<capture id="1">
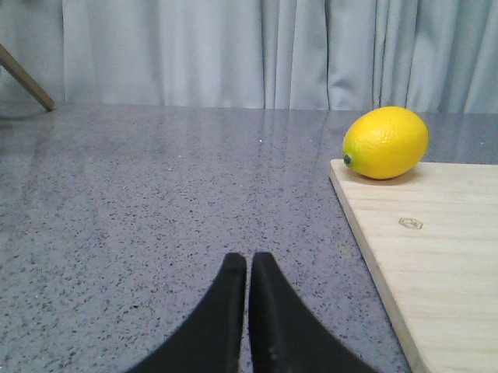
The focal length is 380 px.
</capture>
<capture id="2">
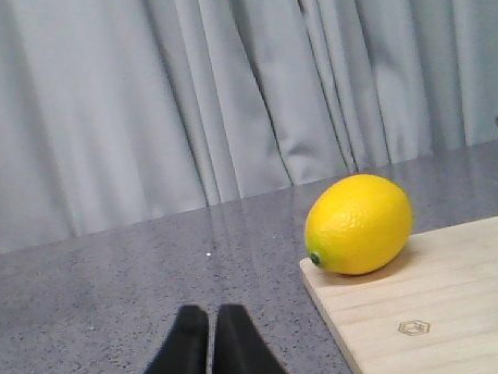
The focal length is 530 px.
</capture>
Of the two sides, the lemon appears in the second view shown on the right.
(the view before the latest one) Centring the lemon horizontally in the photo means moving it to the left.
